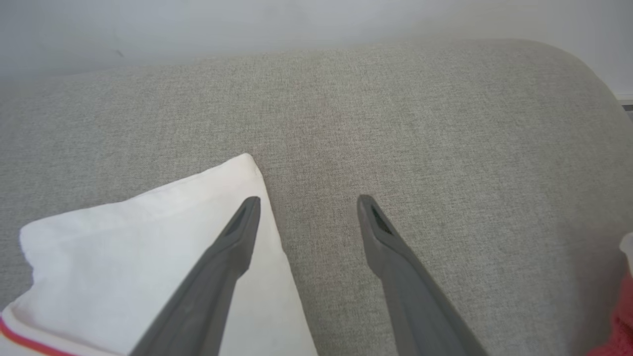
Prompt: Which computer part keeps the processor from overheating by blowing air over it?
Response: the cooling fan

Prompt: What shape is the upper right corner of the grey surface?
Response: rounded

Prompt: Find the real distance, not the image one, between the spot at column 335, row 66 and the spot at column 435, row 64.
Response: 81 mm

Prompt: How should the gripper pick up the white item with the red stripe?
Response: pinch an edge and lift gently

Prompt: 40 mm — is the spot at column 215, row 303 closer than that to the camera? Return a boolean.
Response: False

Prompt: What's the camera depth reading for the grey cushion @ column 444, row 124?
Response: 165 mm

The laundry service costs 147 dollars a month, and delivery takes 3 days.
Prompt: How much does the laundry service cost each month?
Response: 147 dollars

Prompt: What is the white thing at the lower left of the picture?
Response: a piece of cloth

